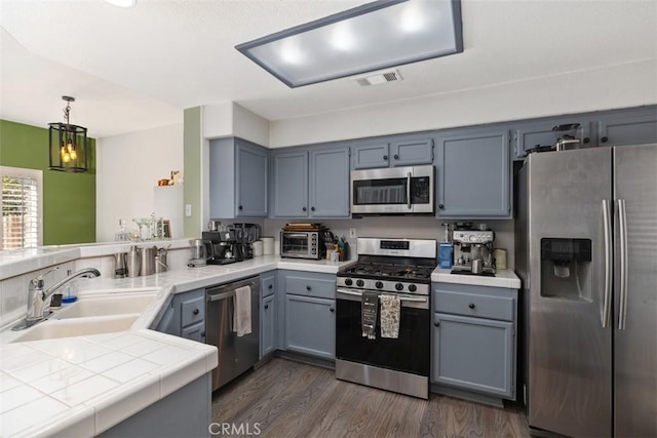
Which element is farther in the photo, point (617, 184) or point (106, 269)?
point (106, 269)

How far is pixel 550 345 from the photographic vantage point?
6.43 feet

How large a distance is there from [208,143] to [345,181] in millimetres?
1378

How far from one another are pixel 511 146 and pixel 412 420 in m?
2.15

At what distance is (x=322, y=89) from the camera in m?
2.65

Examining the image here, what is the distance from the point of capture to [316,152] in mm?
3281

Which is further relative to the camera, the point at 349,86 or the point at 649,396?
the point at 349,86

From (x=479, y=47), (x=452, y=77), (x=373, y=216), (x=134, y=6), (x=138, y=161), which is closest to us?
(x=134, y=6)

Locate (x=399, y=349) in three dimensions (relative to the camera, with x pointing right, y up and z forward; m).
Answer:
(0.55, -1.00, 2.47)

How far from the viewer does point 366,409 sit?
227 cm

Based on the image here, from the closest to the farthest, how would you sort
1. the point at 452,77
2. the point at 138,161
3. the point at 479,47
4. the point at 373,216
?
the point at 479,47 → the point at 452,77 → the point at 373,216 → the point at 138,161

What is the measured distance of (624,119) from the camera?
7.36 feet

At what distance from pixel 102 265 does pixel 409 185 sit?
2.44m

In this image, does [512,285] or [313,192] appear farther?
[313,192]

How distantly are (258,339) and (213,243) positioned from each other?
0.96 metres

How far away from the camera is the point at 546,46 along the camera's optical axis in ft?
6.51

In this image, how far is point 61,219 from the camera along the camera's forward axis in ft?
15.0

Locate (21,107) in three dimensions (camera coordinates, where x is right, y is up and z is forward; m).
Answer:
(-3.37, 1.22, 3.53)

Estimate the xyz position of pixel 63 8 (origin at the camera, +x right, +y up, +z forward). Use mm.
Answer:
(-1330, 1055, 1616)

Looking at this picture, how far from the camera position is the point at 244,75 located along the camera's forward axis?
240 cm

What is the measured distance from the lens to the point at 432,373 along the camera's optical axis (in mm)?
2430

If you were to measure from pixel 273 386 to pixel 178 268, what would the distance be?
4.19 ft

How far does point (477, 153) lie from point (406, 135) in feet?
2.05
